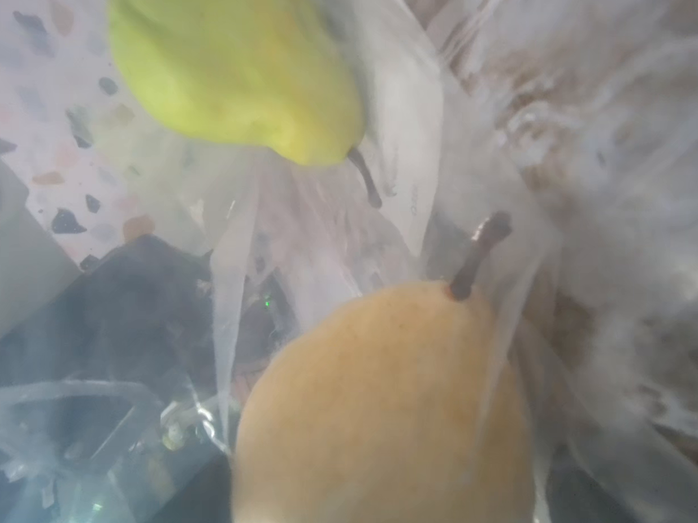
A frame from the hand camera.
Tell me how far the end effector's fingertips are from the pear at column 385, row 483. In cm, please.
2.6 centimetres
